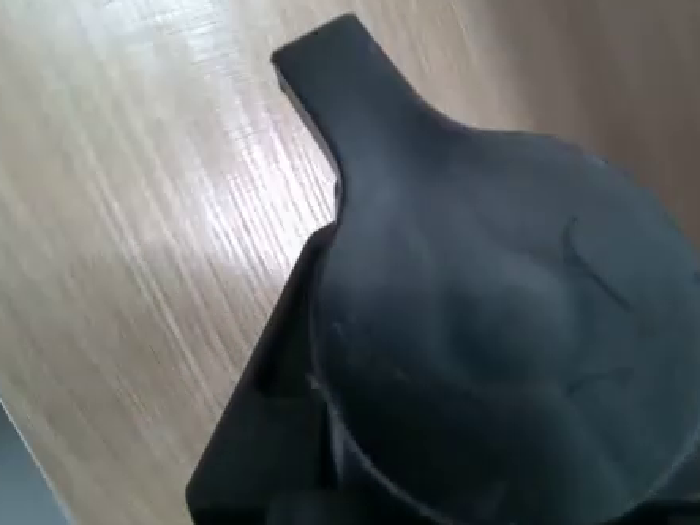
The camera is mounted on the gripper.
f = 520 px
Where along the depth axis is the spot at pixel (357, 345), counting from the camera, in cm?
6.1 cm
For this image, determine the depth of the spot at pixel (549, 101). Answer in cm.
29.4 cm
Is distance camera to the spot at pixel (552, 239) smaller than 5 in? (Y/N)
Y
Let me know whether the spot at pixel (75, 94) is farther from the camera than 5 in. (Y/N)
Y
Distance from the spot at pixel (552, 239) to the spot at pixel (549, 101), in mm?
263 mm
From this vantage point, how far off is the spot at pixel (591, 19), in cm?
31.1 cm
